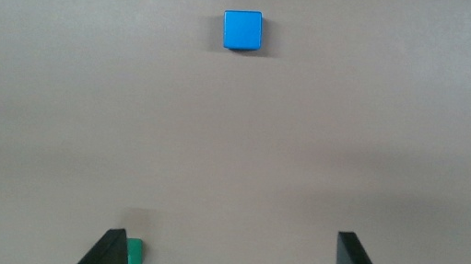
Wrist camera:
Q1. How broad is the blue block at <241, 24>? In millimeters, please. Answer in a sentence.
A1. The blue block at <241, 24> is roughly 49 mm across.

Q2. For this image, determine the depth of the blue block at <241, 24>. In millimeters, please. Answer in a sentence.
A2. The blue block at <241, 24> is at a depth of 478 mm.

